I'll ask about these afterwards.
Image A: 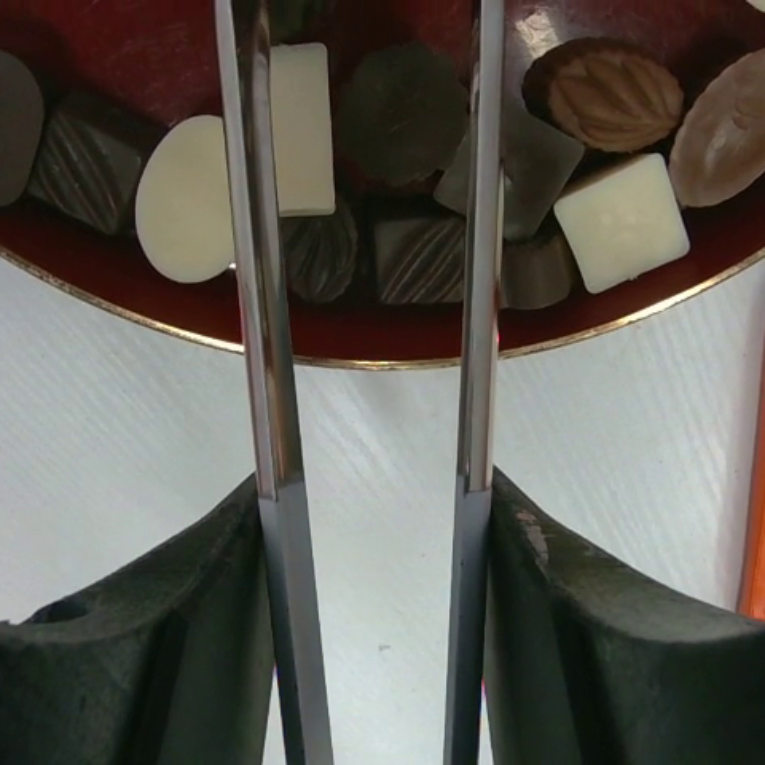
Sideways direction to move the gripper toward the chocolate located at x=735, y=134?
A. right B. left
A
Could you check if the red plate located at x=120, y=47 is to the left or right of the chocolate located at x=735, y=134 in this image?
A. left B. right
A
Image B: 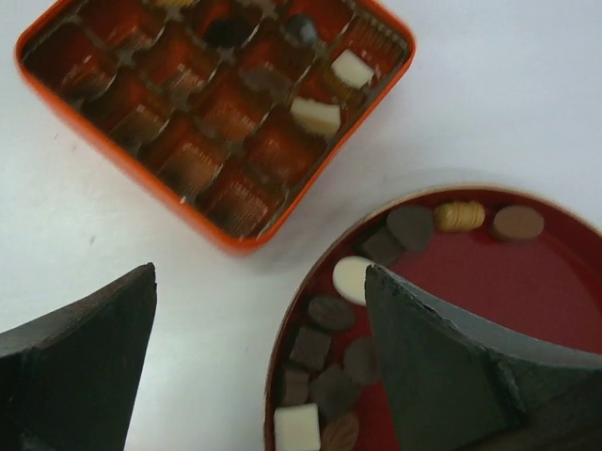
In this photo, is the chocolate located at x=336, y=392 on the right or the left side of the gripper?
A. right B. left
A
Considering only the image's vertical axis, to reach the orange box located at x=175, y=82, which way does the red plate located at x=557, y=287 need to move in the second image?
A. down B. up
B
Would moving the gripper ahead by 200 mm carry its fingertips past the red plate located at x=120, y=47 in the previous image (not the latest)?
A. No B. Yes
B
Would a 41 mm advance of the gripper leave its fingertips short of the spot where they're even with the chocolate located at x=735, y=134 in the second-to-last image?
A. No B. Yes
B
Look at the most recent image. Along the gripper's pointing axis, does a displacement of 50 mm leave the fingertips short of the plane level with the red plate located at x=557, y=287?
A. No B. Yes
B
